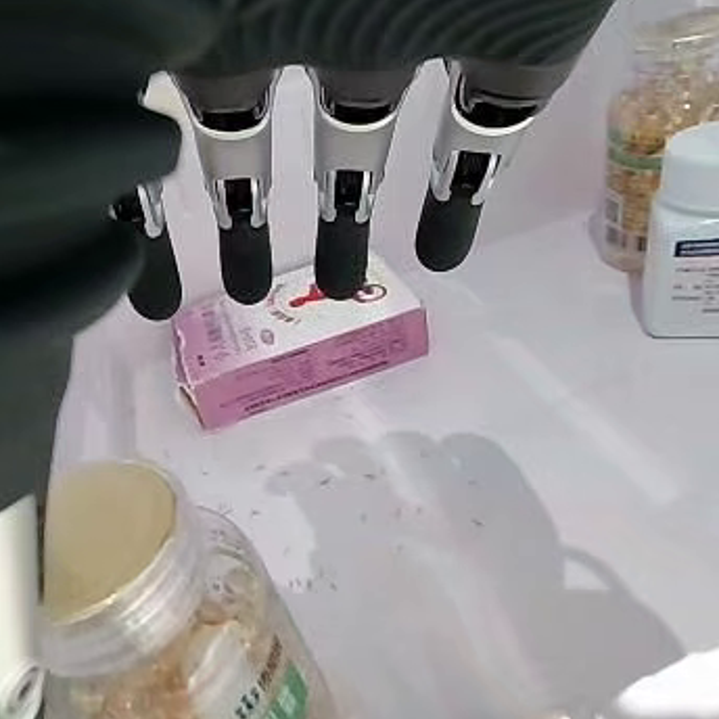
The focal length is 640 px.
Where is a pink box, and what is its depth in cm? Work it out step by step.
Pixel: (299, 348)
Edge pixels: (178, 375), (410, 292)
Size in the image = √((410 - 178)² + (375 - 292)²) = 246 px
Actual size ≈ 10.6 cm
Depth = focal length × actual size / size in the image = 640 × 10.6 / 246 = 27.6 cm
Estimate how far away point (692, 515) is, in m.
0.19
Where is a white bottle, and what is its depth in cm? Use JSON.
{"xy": [717, 228], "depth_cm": 22.3}
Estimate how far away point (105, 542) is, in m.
0.12
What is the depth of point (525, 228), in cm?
33.2
